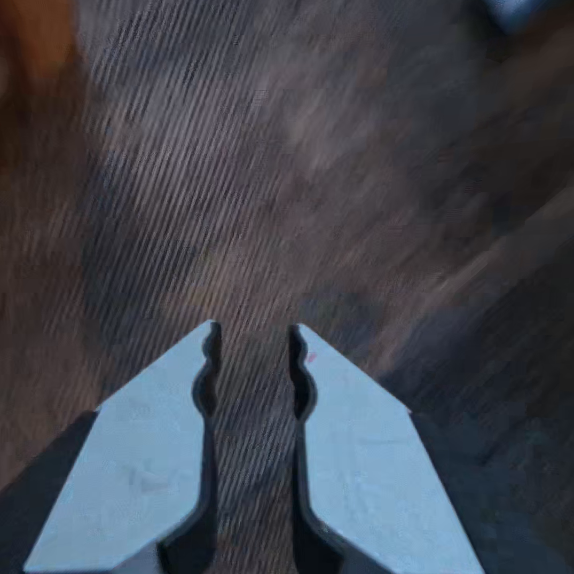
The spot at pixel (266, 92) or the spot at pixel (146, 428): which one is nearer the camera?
spot at pixel (146, 428)
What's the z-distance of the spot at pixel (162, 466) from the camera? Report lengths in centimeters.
7.4
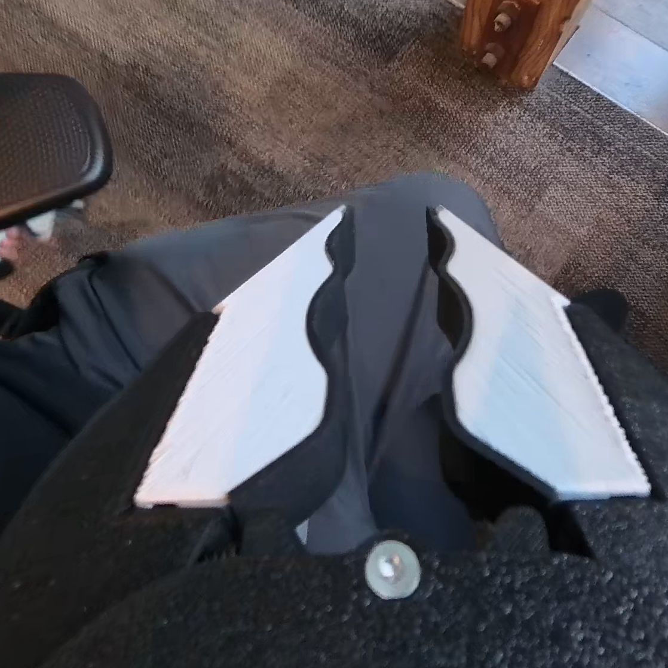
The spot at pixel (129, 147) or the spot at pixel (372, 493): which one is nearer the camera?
spot at pixel (372, 493)
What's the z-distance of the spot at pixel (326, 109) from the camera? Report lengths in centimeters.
90.3
